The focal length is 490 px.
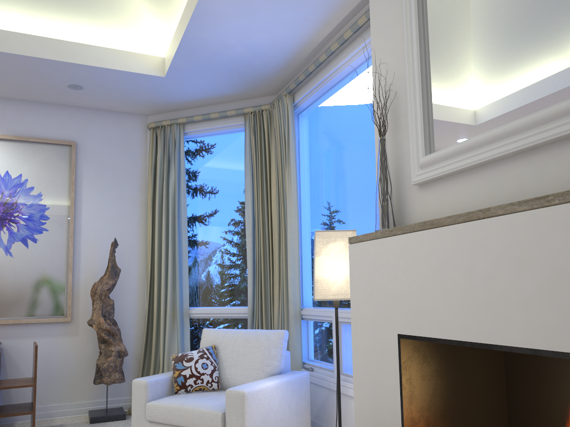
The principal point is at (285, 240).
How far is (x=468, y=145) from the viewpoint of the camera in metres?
1.44

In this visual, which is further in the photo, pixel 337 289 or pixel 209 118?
pixel 209 118

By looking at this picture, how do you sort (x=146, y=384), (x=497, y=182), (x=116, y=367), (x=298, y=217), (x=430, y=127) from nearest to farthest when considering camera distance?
(x=497, y=182) → (x=430, y=127) → (x=146, y=384) → (x=298, y=217) → (x=116, y=367)

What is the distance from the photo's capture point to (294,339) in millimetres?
3400

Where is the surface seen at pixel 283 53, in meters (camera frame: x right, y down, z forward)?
(-0.01, -1.23, 3.26)

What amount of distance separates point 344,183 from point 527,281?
6.45ft

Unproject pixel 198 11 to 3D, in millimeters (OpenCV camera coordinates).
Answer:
(-485, -1279, 2762)

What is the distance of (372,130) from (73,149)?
255cm

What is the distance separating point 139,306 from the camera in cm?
414

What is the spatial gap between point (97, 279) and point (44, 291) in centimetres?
40

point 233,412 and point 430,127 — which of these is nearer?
point 430,127

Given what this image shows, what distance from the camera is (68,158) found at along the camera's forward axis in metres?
4.03

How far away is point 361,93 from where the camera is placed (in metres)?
2.92

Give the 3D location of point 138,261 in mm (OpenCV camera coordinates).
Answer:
(-1241, 183, 4170)

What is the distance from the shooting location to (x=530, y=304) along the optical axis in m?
1.16

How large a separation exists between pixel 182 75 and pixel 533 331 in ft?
10.1

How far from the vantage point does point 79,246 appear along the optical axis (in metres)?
4.00

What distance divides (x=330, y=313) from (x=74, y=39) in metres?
2.59

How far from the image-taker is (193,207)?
164 inches

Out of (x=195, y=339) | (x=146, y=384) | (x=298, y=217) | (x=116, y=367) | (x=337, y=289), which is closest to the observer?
(x=337, y=289)

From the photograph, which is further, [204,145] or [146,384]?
[204,145]

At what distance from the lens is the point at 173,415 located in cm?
260

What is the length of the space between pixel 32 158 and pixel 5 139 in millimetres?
233
